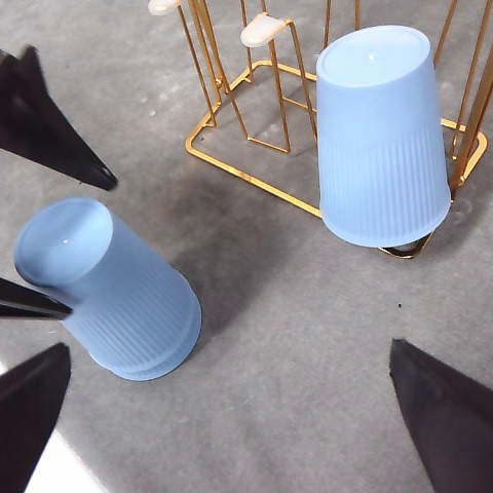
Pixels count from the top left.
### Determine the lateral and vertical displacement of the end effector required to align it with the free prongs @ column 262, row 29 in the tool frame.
Right: 1.8 cm; up: 9.1 cm

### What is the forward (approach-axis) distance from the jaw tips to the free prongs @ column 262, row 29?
18.8 cm

